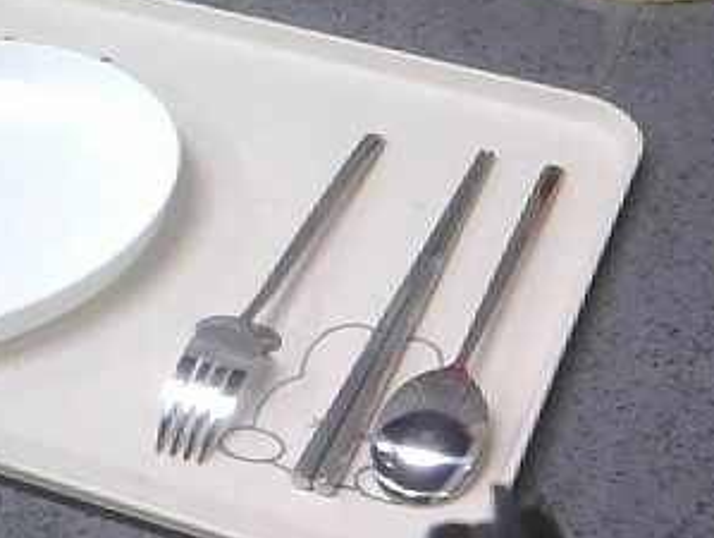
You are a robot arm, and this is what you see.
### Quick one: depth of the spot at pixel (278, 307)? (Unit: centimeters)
43.9 cm.

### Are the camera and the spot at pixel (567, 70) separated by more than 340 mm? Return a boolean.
True

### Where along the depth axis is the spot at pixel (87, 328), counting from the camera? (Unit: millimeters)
I'd say 431 mm.

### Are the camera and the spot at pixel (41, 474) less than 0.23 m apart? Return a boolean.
False

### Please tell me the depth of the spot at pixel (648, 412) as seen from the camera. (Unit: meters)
About 0.396 m from the camera.

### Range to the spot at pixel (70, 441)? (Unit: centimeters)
Around 39.3 cm.

